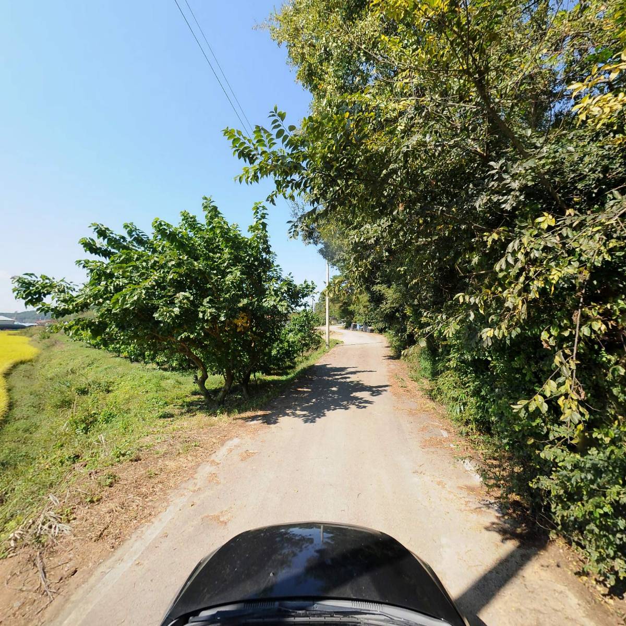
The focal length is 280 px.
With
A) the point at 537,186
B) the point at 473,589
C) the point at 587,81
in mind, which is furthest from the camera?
the point at 537,186

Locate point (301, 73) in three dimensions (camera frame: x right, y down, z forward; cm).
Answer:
(-38, -773, 898)

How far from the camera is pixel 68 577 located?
262 cm

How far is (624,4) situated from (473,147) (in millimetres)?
1338

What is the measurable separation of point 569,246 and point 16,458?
10539mm

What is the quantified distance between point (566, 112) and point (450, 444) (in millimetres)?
5349

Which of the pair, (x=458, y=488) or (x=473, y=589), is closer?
(x=473, y=589)

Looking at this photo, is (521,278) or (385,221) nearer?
(521,278)

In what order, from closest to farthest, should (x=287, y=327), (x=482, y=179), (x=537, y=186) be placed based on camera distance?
(x=537, y=186) < (x=482, y=179) < (x=287, y=327)

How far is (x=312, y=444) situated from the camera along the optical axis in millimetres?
5426

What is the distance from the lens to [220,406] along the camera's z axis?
8273mm

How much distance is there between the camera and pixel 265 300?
24.5ft

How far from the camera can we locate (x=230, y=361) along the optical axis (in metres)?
8.68

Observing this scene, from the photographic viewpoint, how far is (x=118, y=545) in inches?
118

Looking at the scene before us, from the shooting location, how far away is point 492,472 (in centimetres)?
385

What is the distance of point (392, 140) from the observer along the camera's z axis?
3531 mm

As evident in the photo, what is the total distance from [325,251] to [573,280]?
18.9 meters

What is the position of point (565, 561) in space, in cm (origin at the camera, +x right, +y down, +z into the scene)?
(245, 241, 270)

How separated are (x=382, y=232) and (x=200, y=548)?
4.75 meters

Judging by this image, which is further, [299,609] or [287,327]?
[287,327]

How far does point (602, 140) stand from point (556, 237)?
123 cm

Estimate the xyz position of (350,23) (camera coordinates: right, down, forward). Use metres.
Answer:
(0.89, -6.85, 6.57)

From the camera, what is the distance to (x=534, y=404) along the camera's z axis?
2133mm
